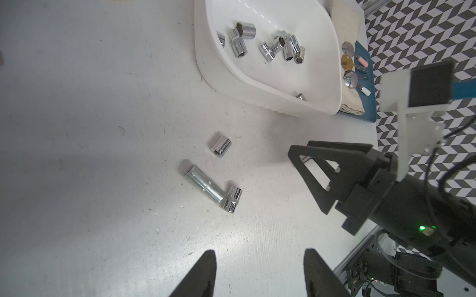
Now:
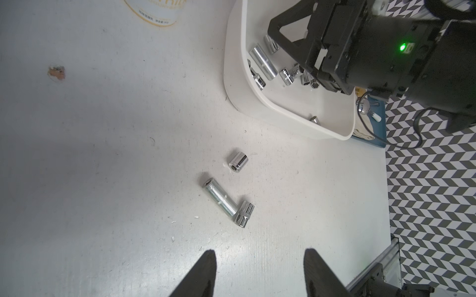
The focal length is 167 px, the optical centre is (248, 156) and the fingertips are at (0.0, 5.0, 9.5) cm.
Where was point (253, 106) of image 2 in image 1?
[233, 86]
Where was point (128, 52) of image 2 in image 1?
[80, 31]
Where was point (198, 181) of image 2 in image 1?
[178, 170]
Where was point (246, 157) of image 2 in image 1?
[229, 140]
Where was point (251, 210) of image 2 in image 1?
[239, 195]
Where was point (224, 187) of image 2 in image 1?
[209, 173]
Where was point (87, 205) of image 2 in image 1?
[55, 205]
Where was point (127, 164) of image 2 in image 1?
[95, 157]
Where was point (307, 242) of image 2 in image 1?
[301, 221]
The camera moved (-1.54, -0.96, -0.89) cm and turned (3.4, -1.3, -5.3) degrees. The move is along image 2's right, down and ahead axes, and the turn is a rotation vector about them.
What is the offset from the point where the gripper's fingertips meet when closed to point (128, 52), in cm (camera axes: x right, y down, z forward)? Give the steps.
Same point in image 1: (80, 31)
Lens distortion: small
Without the rotation = (80, 31) rotated by (-3.4, 1.3, 5.3) degrees = (105, 35)
Parallax in x = 105 - 128 = -23 px
Pixels from centre = 105 - 248 = -143 px
Depth = (focal length · move right - pixels from centre · move ahead) / parallax = (167 · (-1.54) - (-143) · (-0.89)) / (-23) = (-257.18 - 127.27) / (-23) = -384.45 / (-23) = 16.7 cm
Right of the camera ≈ -12.1 cm
Down from the camera ≈ -9.8 cm
Offset = (right, down, depth) - fingertips = (-12.1, -9.8, 16.7) - (0.0, 5.0, 9.5) = (-12.1, -14.8, 7.2) cm
Between the fingers? no
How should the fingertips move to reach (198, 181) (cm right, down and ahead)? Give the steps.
Same point in image 1: (178, 170)
Lens distortion: small
Without the rotation = (178, 170) rotated by (-3.4, 1.3, 5.3) degrees = (181, 173)
Parallax in x = 181 - 198 = -17 px
Pixels from centre = 181 - 248 = -67 px
Depth = (focal length · move right - pixels from centre · move ahead) / parallax = (167 · (-1.54) - (-67) · (-0.89)) / (-17) = (-257.18 - 59.63) / (-17) = -316.81 / (-17) = 18.6 cm
Right of the camera = (x - centre x) · depth / focal length = (198 - 248) · 18.6 / 167 = -5.6 cm
Down from the camera = (y - centre y) · depth / focal length = (181 - 156) · 18.6 / 167 = 2.8 cm
Offset = (right, down, depth) - fingertips = (-5.6, 2.8, 18.6) - (0.0, 5.0, 9.5) = (-5.6, -2.2, 9.1) cm
Between the fingers? no
